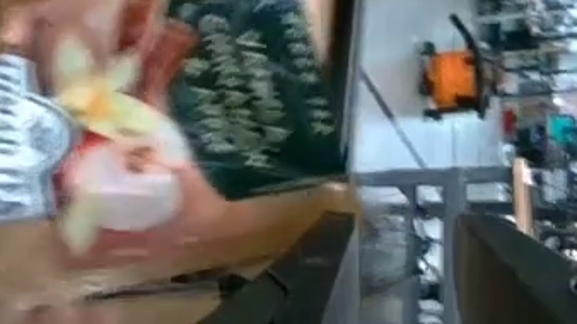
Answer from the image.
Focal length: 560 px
In this image, the depth of the surface at (413,248) is roughly 2.49 meters.
In this image, the depth of the surface at (405,306) is roughly 2.59 meters.
The depth of the surface at (384,21) is 2.89 meters.
The segment joining the surface at (384,21) and the surface at (413,248) has a length of 1.22 meters.
